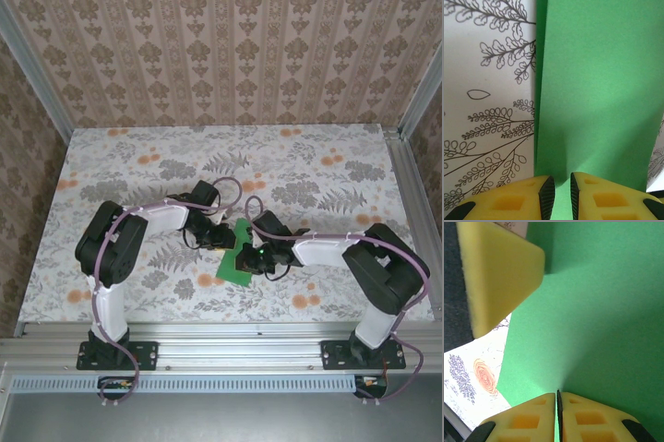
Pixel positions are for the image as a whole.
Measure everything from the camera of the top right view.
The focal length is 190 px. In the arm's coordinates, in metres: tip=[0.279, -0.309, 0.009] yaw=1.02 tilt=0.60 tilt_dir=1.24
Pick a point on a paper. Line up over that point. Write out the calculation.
Paper: at (606, 91)
Going straight down, the gripper lands at: (557, 179)
Gap right in the picture ≈ 0.030 m
Gap up in the picture ≈ 0.041 m
Picture right, in the arm's axes = (cos(yaw), sin(yaw)) = (cos(1.02), sin(1.02)) = (0.523, 0.852)
Picture up, in the arm's axes = (-sin(yaw), cos(yaw)) = (-0.852, 0.523)
Move = gap right × picture right + gap up × picture up = 0.030 × (0.523, 0.852) + 0.041 × (-0.852, 0.523) = (-0.019, 0.047) m
Target = tip + move = (0.279, -0.309) + (-0.019, 0.047) = (0.260, -0.262) m
Distance to move = √((-0.019)² + 0.047²) = 0.051 m
Lined up already (within 0.02 m)? 0.051 ≥ 0.02, so no
